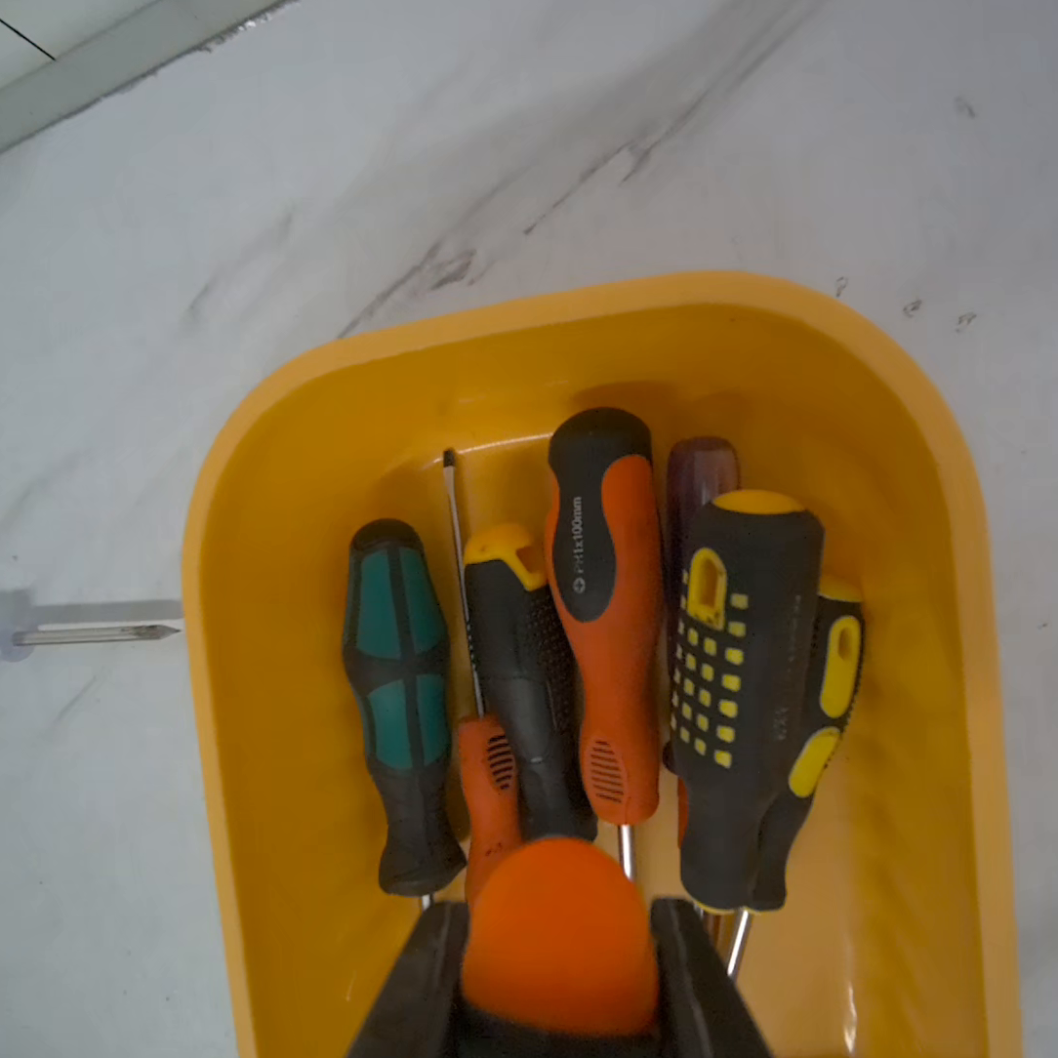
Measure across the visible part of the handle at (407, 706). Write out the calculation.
Real span ≈ 2.3 cm
Edge pixels: (360, 714), (445, 700)
Span in the image = √((445 − 360)² + (714 − 700)²) = 86 px
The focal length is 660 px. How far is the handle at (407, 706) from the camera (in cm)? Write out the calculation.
Distance from the camera = focal length × real span ÷ span in the image = 660 × 2.3 ÷ 86 = 17.7 cm
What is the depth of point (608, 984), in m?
0.076
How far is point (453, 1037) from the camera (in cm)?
7.4
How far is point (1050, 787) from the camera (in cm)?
16.6
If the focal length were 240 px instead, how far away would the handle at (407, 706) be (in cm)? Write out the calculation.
Distance from the camera = focal length × real span ÷ span in the image = 240 × 2.3 ÷ 86 = 6.4 cm
